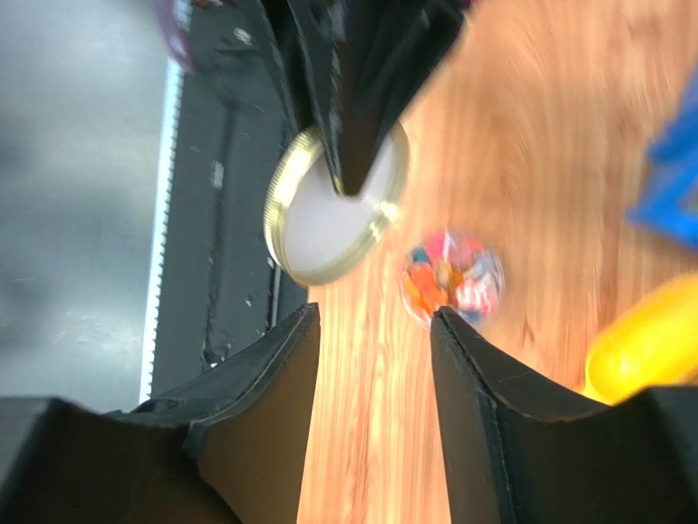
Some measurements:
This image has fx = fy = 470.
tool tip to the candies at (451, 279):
0.24 m
